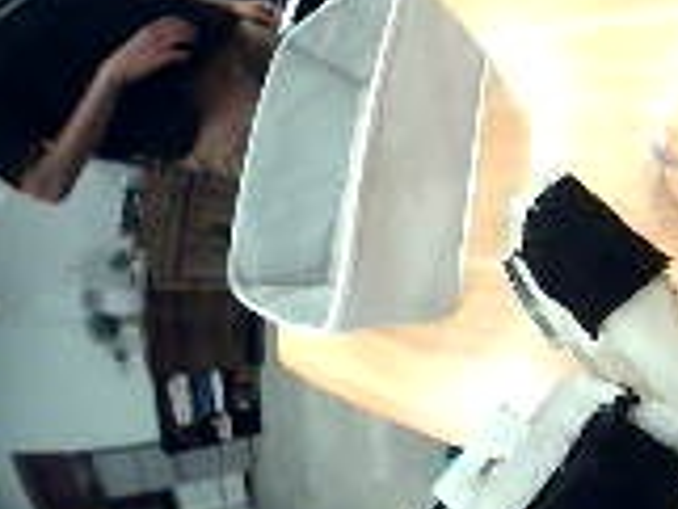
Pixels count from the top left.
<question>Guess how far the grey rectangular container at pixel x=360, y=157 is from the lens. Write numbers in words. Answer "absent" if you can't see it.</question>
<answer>Twenty-three centimetres</answer>
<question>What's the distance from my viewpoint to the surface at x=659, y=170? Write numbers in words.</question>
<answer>Seventeen centimetres</answer>
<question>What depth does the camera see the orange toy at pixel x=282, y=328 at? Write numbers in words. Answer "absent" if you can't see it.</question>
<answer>absent</answer>
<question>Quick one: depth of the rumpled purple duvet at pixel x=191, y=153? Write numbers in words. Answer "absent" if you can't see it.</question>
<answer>absent</answer>
